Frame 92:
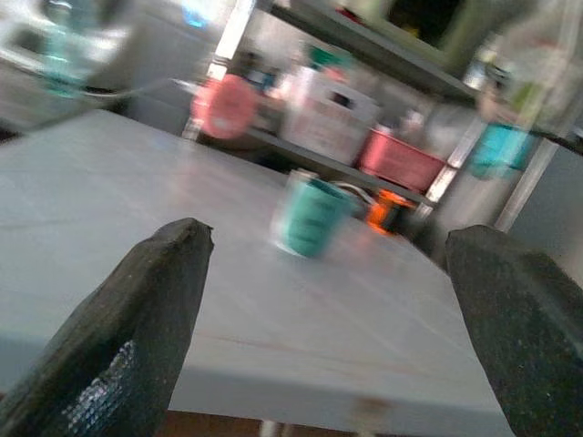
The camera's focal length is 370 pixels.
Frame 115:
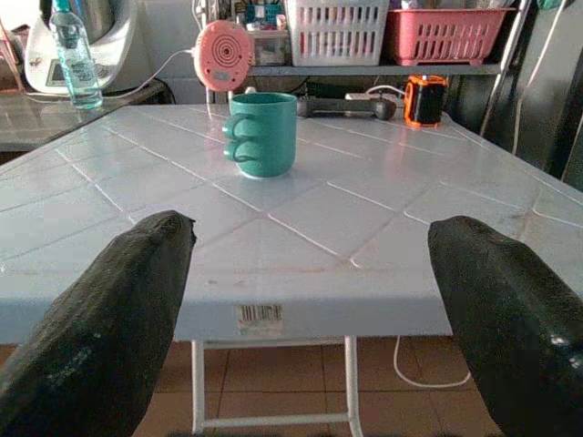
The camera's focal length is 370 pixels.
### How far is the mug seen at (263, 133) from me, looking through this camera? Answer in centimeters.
42.4 centimeters

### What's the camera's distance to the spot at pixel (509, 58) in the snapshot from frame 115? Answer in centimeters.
87.9 centimeters

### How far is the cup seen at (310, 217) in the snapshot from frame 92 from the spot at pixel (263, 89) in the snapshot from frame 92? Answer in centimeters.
72.2 centimeters

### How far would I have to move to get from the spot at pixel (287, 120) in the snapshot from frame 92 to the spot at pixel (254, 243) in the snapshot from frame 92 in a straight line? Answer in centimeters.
57.5 centimeters

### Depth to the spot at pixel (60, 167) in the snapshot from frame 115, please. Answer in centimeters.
50.2 centimeters

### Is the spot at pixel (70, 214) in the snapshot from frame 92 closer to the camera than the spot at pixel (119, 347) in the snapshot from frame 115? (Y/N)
N

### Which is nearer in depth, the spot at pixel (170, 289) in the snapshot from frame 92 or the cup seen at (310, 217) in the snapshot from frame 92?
the spot at pixel (170, 289) in the snapshot from frame 92

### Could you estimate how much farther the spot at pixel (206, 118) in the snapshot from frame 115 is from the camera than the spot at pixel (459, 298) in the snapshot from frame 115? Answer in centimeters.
69.0 centimeters

